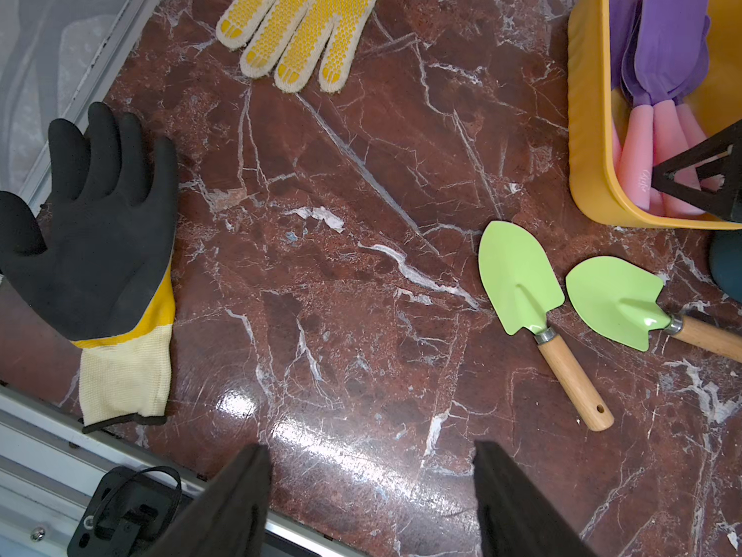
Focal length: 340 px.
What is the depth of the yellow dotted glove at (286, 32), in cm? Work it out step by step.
True span: about 13.2 cm
Opposite edges: (216, 32), (360, 32)
Span in pixels = 360 - 216 = 144 px
Distance = focal length * true span / span in pixels = 340 * 13.2 / 144 = 31.2 cm
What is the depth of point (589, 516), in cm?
31.6
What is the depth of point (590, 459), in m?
0.320
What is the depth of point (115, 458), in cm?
27.9
